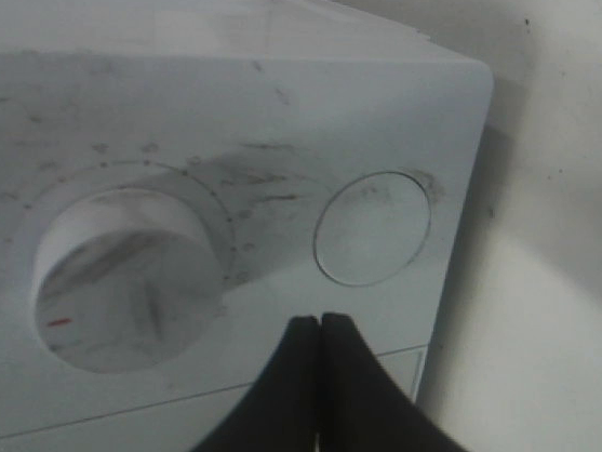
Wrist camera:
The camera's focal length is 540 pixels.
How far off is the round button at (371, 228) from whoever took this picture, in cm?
14.6 cm.
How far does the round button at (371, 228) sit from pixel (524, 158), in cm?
5.0 cm.
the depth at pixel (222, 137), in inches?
4.7 in.
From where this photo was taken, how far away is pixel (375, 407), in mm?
80 mm.
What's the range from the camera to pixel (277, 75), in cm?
11.8 cm.
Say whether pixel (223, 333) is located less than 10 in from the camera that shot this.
Yes.
